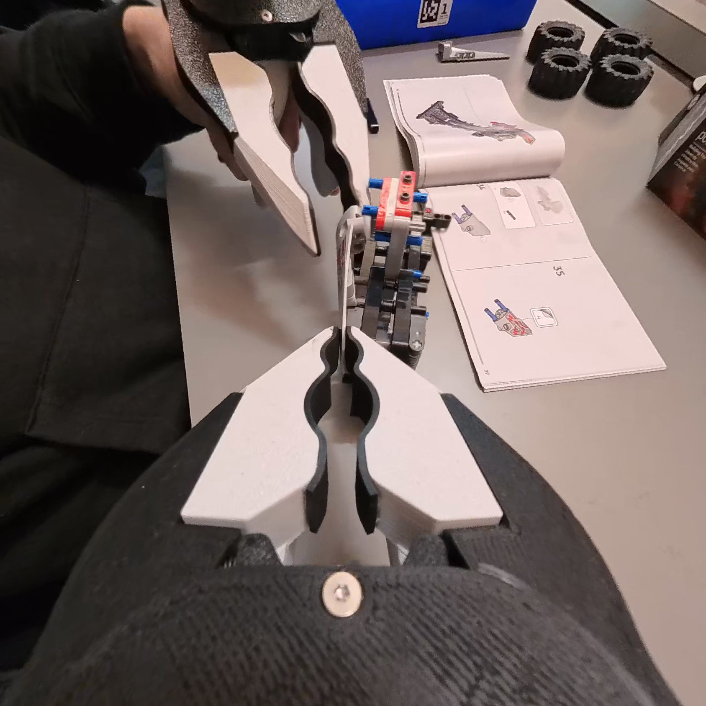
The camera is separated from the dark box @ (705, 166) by 11 inches.
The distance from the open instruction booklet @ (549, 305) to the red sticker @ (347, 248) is 7 inches.
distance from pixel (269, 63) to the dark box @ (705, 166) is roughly 13 inches
